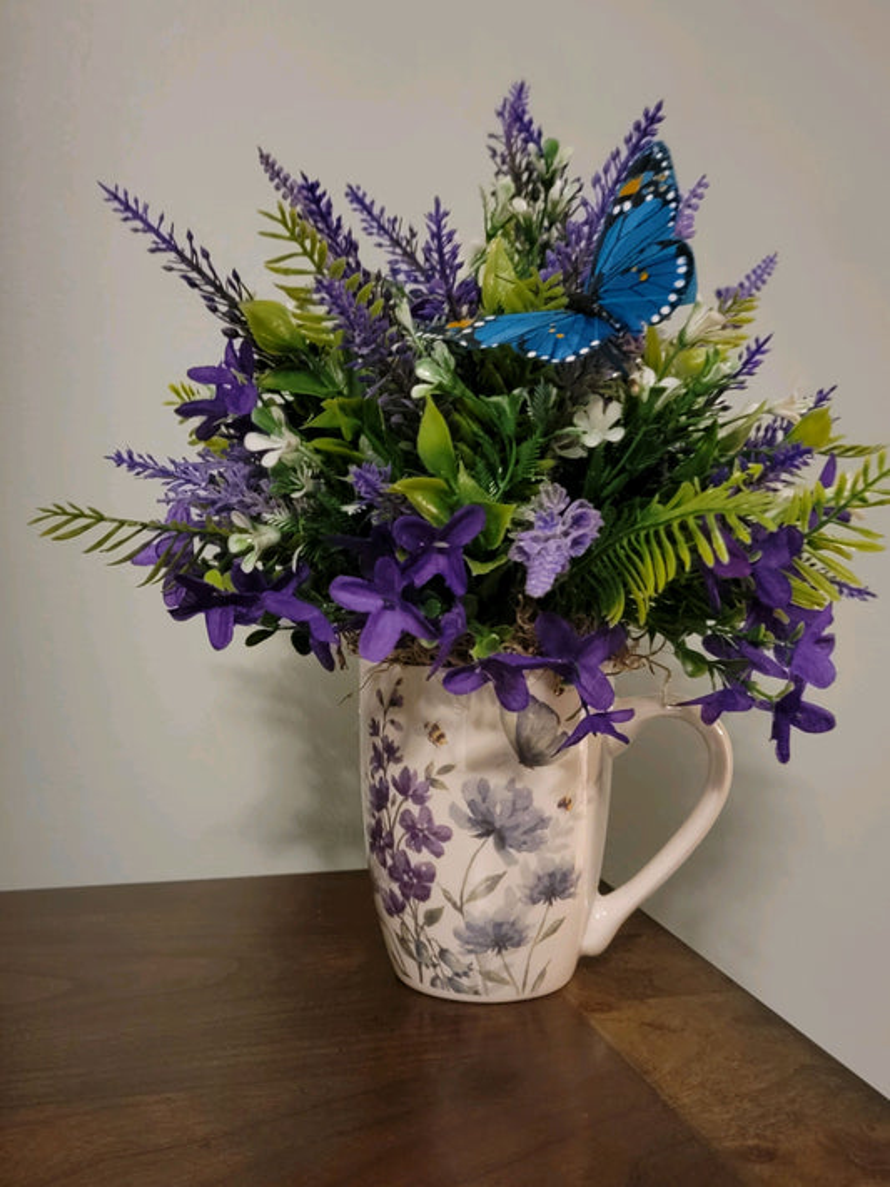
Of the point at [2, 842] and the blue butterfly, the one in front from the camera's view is the blue butterfly.
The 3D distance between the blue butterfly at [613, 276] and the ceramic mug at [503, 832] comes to 7.6 inches.
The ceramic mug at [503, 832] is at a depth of 21.7 inches.
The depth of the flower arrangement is 20.4 inches.
